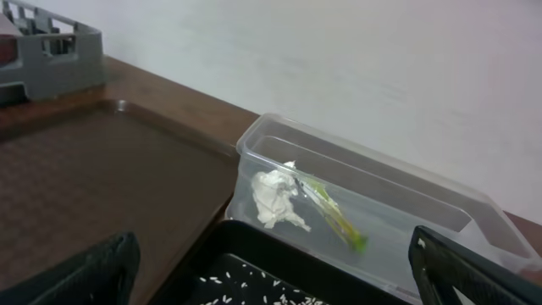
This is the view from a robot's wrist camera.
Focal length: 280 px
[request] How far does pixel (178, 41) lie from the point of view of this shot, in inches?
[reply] Around 25.0in.
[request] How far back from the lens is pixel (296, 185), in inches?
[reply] Depth: 11.5in.
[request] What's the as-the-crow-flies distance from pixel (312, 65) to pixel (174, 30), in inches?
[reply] Close to 13.0in.
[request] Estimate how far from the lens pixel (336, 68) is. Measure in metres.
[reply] It's about 0.554m away.
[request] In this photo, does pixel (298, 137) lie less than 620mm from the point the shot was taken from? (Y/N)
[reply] Y
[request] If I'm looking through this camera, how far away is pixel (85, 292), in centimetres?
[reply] About 7.0cm.
